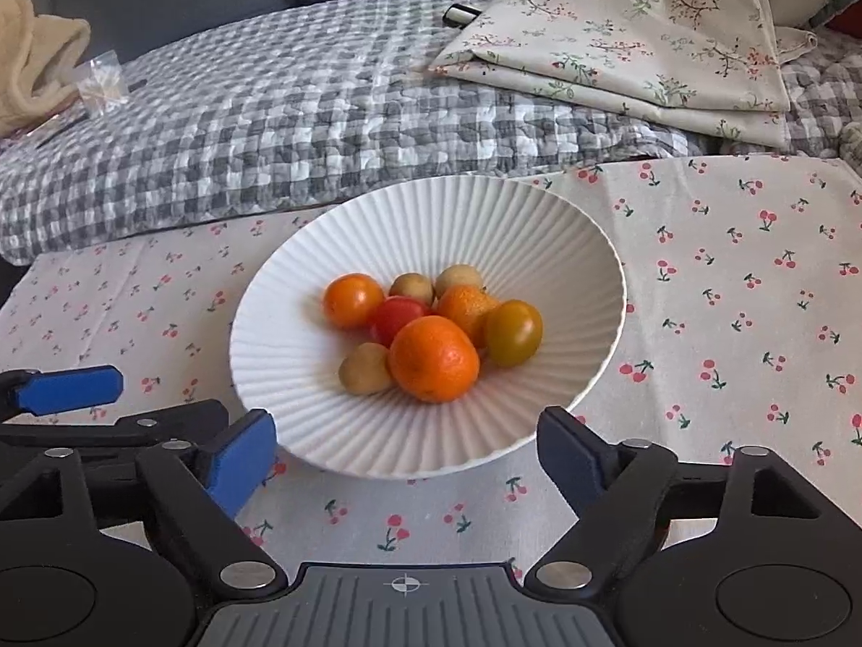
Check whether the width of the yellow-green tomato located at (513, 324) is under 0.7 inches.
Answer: no
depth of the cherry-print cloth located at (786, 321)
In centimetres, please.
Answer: 25.3 centimetres
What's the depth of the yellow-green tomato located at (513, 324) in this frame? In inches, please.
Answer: 10.1 inches
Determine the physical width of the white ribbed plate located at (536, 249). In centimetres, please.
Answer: 20.9 centimetres
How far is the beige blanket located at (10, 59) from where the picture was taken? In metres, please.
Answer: 0.805 metres
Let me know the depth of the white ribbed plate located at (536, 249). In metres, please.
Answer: 0.312 metres
